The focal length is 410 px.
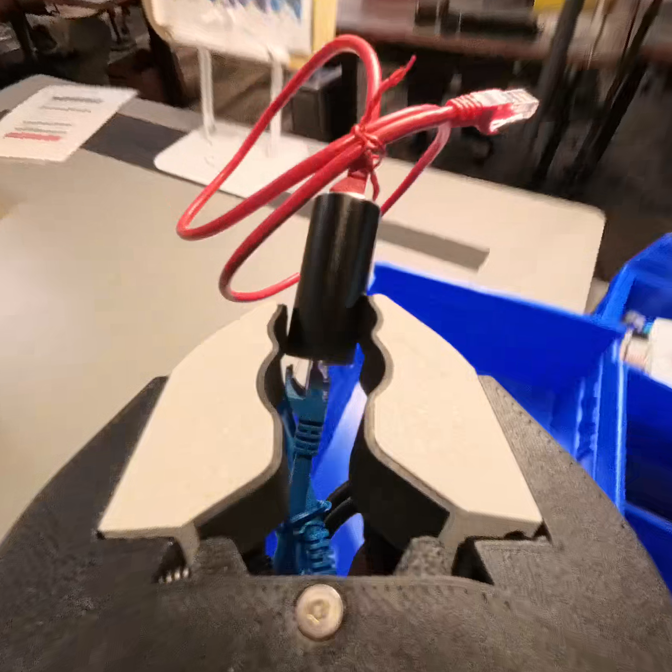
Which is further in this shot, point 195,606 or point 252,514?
point 252,514

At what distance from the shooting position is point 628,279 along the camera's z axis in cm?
47.6

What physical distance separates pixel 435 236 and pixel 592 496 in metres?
0.517

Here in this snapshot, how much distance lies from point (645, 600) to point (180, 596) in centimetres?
6.1

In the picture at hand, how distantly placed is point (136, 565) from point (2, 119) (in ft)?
3.553

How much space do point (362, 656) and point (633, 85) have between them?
2.078 m

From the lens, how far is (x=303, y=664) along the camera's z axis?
46 millimetres

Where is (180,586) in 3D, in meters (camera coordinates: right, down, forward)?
(-0.020, 0.032, 0.052)

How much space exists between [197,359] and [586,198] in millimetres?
2292

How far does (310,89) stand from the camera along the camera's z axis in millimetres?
2050

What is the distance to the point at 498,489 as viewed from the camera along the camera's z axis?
69mm

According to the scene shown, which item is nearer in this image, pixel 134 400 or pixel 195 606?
pixel 195 606

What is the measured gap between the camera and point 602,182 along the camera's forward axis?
6.594 ft

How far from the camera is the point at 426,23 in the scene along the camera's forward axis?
58.78 inches

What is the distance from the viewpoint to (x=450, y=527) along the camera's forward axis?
64mm

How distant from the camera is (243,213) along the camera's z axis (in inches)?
6.56

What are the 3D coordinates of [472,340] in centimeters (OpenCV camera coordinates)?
(13.4, 0.5, 40.1)

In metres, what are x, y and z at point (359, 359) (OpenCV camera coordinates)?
(0.022, 0.023, 0.393)

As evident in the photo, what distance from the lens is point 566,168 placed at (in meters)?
2.011

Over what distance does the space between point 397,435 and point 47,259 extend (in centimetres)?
63.5
